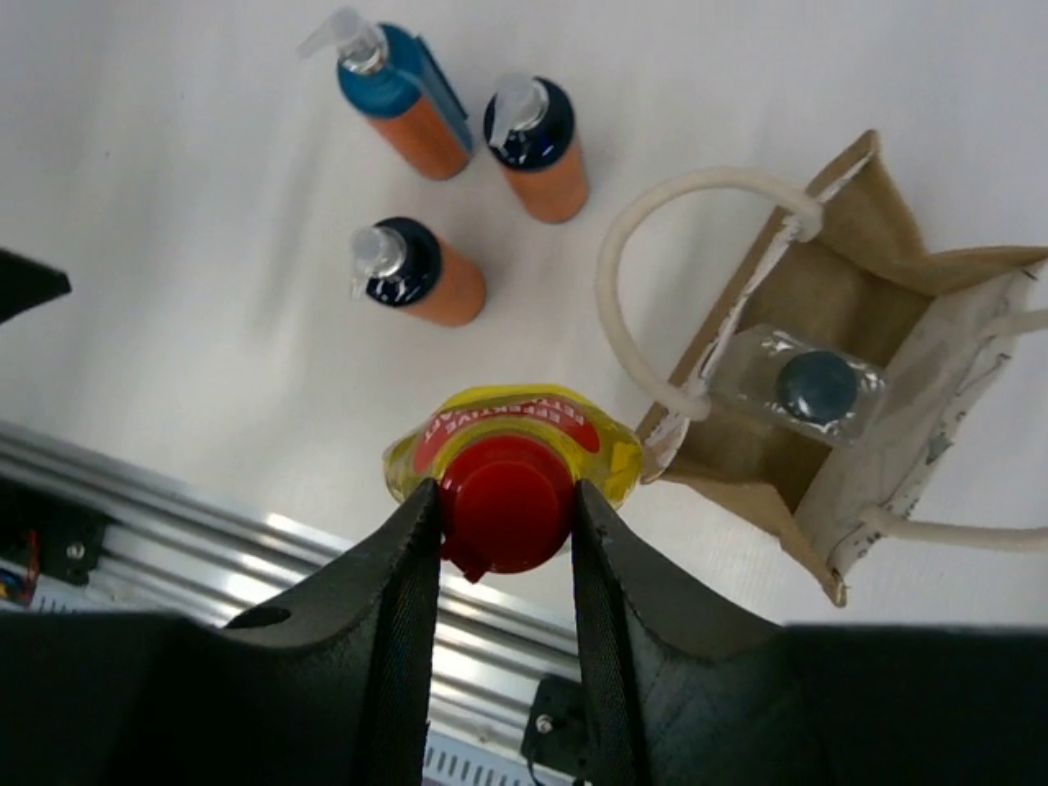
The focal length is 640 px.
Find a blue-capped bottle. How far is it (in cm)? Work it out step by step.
Pixel: (390, 77)
Edge pixels: (368, 120), (431, 58)
Size in pixels = √((431 − 368)² + (120 − 58)²) = 88 px
Actual size ≈ 5.4 cm
Distance from the camera = focal length × actual size / size in pixels = 640 × 5.4 / 88 = 39.3 cm
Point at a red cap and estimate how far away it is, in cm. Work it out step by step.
Pixel: (508, 490)
Edge pixels: (506, 434), (509, 572)
Size in pixels = √((509 − 506)² + (572 − 434)²) = 138 px
Actual size ≈ 3.0 cm
Distance from the camera = focal length × actual size / size in pixels = 640 × 3.0 / 138 = 13.9 cm
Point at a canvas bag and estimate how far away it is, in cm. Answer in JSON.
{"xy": [860, 290], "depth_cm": 46.7}
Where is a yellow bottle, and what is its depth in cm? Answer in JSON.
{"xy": [508, 451], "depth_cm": 14.2}
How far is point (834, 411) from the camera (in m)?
0.308
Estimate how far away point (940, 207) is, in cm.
46.1
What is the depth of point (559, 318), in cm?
50.8
